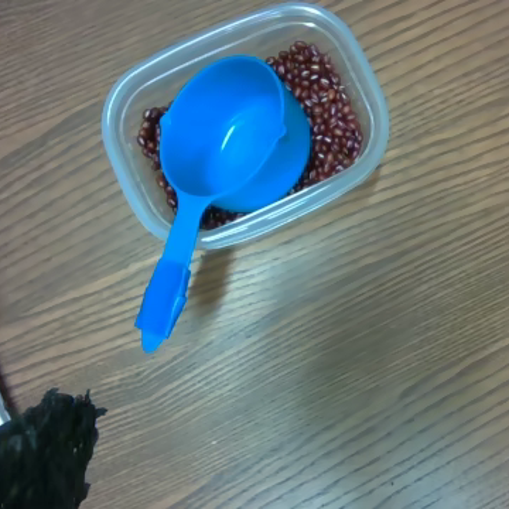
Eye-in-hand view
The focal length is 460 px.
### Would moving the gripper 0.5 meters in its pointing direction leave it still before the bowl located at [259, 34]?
No

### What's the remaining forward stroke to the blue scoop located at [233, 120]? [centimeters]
Something like 22.5 centimeters.

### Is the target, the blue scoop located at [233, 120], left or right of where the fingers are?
My answer: left.

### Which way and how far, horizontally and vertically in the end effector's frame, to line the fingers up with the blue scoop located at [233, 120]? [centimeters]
It's 5.6 centimeters left and 2.7 centimeters up in the gripper's frame.

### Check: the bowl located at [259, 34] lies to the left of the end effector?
Yes

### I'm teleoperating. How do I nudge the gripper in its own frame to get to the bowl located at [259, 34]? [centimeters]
The TCP reaches the bowl located at [259, 34] after a tool-frame translation of 3.8 centimeters left, 7.6 centimeters up and 23.2 centimeters forward.

